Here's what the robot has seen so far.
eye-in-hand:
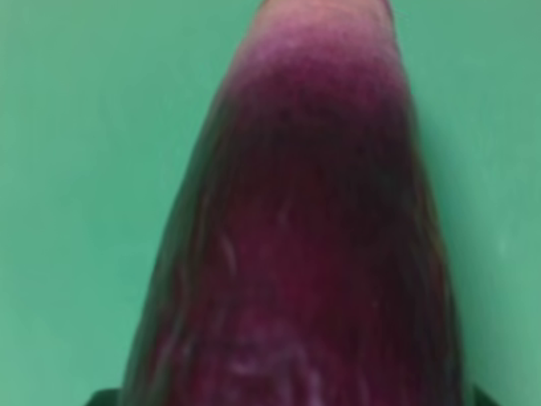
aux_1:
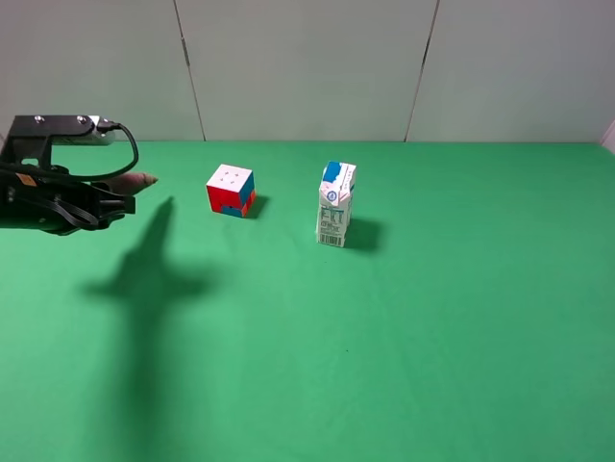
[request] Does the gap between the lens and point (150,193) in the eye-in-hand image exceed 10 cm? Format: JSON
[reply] {"estimate": true}
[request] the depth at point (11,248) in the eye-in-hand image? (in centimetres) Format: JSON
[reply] {"estimate_cm": 20.4}
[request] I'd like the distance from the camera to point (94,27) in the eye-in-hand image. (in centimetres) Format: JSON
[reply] {"estimate_cm": 23.3}
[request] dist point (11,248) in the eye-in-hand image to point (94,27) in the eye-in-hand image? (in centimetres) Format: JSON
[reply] {"estimate_cm": 7.0}
